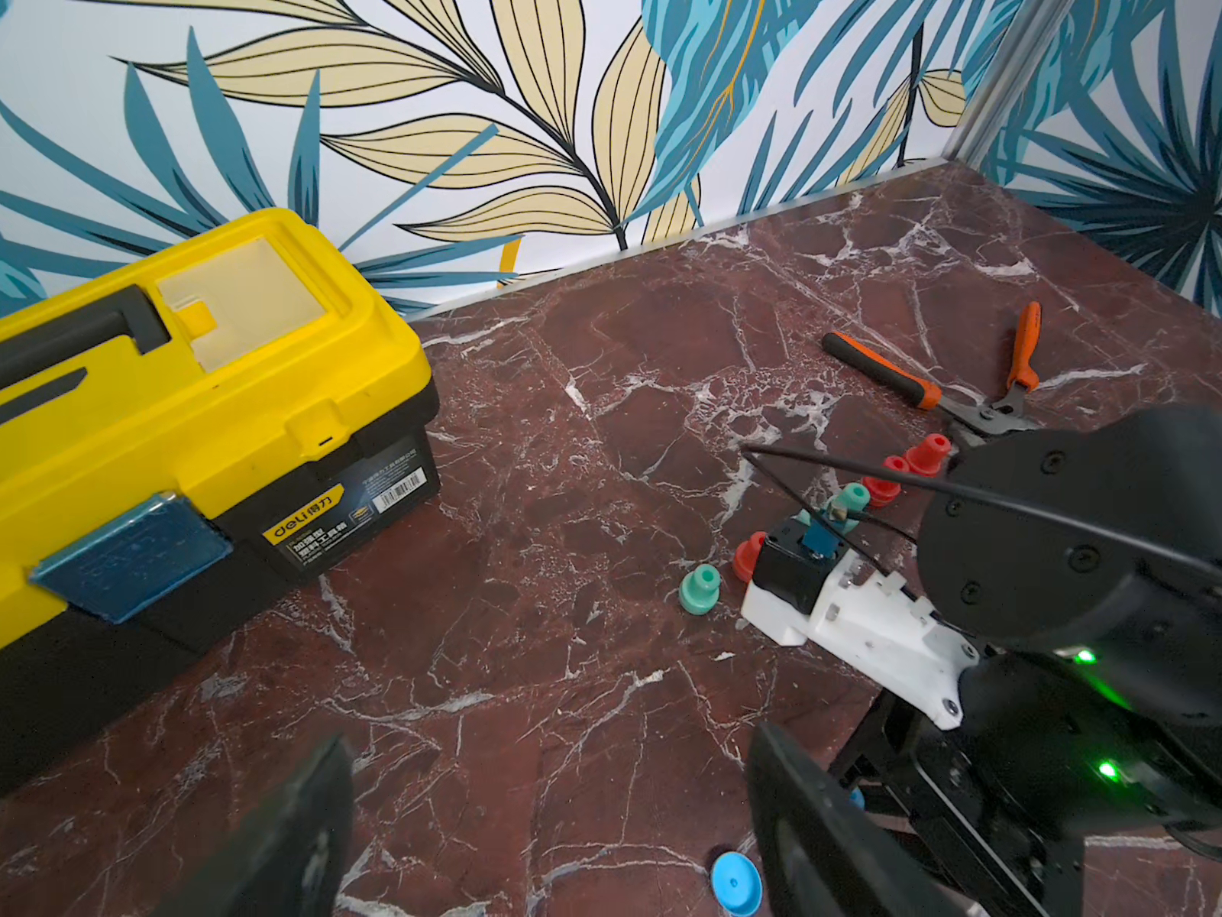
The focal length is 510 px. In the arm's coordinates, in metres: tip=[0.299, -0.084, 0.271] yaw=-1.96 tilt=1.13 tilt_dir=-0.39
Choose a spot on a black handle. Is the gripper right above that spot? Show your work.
Black handle: at (116, 316)
Where the gripper would land: (550, 837)
Error right in the picture ≈ -0.252 m
Error up in the picture ≈ 0.224 m
Picture right, in the arm's axes = (cos(yaw), sin(yaw)) = (cos(-1.96), sin(-1.96)) = (-0.379, -0.925)
Picture up, in the arm's axes = (-sin(yaw), cos(yaw)) = (0.925, -0.379)
Move = error right × picture right + error up × picture up = -0.252 × (-0.379, -0.925) + 0.224 × (0.925, -0.379) = (0.303, 0.148) m
New position = tip + move = (0.299, -0.084) + (0.303, 0.148) = (0.602, 0.064) m
Length of the move = √(0.303² + 0.148²) = 0.337 m
Lined up (within 0.02 m)? 0.337 ≥ 0.02, so no
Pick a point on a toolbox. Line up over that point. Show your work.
Toolbox: at (121, 463)
Where the gripper would land: (550, 837)
Error right in the picture ≈ -0.201 m
Error up in the picture ≈ 0.126 m
Picture right, in the arm's axes = (cos(yaw), sin(yaw)) = (cos(-1.96), sin(-1.96)) = (-0.379, -0.925)
Picture up, in the arm's axes = (-sin(yaw), cos(yaw)) = (0.925, -0.379)
Move = error right × picture right + error up × picture up = -0.201 × (-0.379, -0.925) + 0.126 × (0.925, -0.379) = (0.193, 0.138) m
New position = tip + move = (0.299, -0.084) + (0.193, 0.138) = (0.492, 0.054) m
Length of the move = √(0.193² + 0.138²) = 0.237 m
Lined up before moving (within 0.02 m)? 0.237 ≥ 0.02, so no
